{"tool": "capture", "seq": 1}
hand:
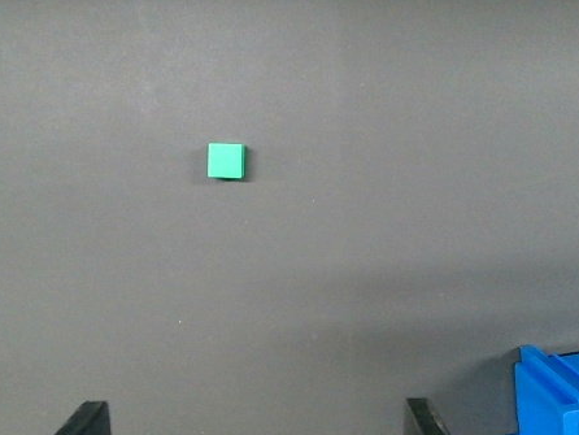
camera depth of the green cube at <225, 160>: 20.9 inches
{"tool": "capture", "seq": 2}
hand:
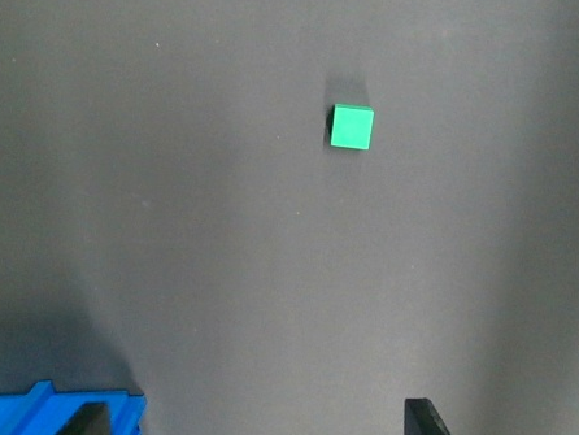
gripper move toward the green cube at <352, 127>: 2.6 inches to the right, then 5.6 inches up, then 12.2 inches forward
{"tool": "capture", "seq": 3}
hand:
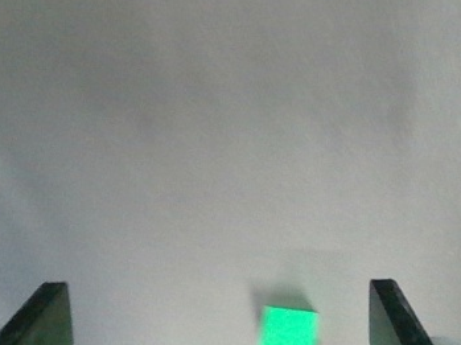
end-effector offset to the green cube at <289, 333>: 1.3 inches to the right, then 3.7 inches down, then 6.5 inches forward
